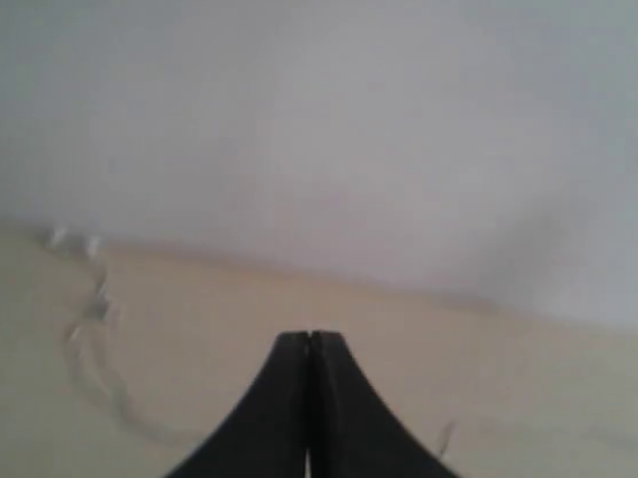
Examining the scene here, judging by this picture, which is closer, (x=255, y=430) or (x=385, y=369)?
(x=255, y=430)

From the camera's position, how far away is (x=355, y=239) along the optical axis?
62.2cm

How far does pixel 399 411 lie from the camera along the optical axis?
1.710 feet

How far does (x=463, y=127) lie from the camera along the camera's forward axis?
1.755 ft

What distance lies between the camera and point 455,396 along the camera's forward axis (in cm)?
55.4

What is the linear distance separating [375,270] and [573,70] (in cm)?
28.7

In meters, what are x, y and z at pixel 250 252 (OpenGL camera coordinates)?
(-0.076, -0.015, -0.629)

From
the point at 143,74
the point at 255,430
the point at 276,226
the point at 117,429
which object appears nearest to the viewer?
the point at 255,430

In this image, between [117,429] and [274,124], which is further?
[274,124]

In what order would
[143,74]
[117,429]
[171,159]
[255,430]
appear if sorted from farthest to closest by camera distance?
[171,159]
[143,74]
[117,429]
[255,430]

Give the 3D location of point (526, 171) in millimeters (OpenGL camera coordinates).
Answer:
(208, 68, -573)

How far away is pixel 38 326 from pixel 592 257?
1.895ft

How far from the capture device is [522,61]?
49.7 centimetres

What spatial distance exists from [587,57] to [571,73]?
0.69 inches

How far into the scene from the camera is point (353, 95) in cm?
50.6

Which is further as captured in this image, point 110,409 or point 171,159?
point 171,159

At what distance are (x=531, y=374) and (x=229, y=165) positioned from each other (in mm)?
381

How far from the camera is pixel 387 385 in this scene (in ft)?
1.778

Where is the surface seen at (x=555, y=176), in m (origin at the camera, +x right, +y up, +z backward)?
(0.238, 0.063, -0.579)

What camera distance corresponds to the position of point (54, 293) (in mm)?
521

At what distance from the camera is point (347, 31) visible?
467 millimetres

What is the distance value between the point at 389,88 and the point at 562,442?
1.201ft

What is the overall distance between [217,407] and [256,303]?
0.130 meters
